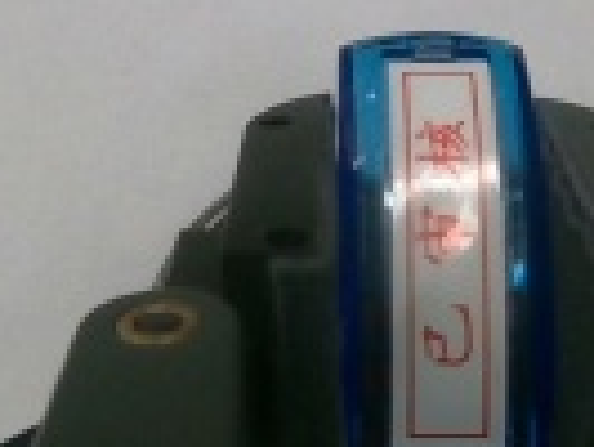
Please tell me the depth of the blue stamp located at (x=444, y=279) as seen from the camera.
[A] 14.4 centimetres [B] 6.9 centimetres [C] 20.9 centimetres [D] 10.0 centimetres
D
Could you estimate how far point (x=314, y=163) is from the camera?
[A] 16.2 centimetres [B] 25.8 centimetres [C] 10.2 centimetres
C
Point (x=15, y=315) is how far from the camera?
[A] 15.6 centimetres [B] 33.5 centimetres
A
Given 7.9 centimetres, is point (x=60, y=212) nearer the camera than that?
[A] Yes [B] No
B
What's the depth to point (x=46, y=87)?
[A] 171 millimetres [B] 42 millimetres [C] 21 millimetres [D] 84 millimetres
A
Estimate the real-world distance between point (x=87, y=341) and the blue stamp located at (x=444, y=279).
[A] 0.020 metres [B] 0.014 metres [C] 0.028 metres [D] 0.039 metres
D
